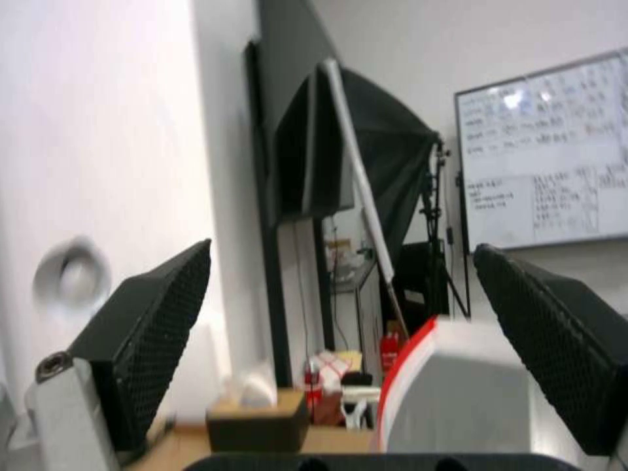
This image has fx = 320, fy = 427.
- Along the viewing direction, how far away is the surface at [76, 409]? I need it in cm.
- About 6.2 cm.
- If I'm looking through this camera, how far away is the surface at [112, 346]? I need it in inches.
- About 2.8 in.
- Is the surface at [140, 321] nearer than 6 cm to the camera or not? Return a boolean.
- False
